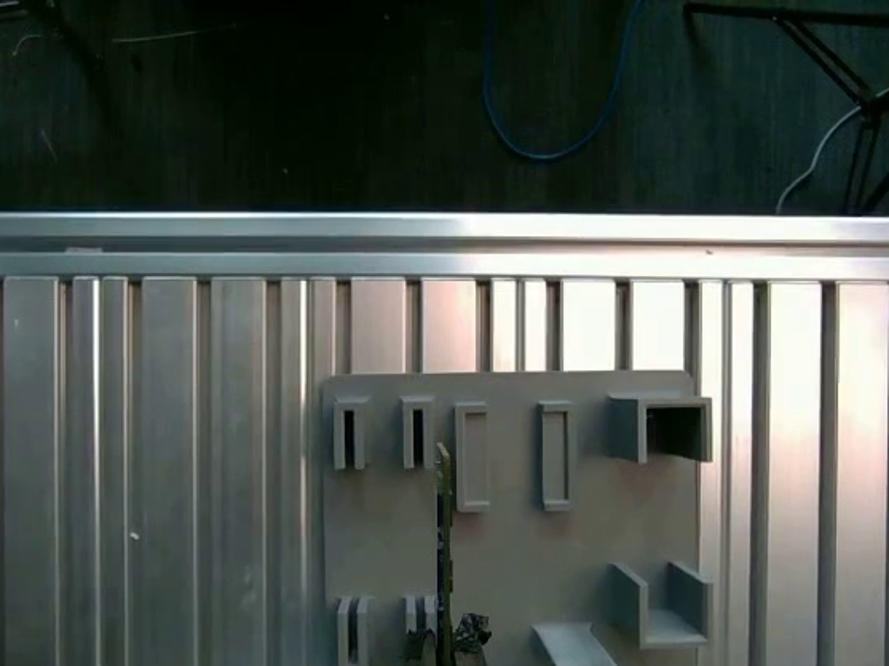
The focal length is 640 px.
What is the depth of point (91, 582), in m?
0.36
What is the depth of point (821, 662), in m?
0.36
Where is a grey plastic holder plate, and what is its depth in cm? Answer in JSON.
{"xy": [553, 510], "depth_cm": 33.9}
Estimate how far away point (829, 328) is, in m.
0.36
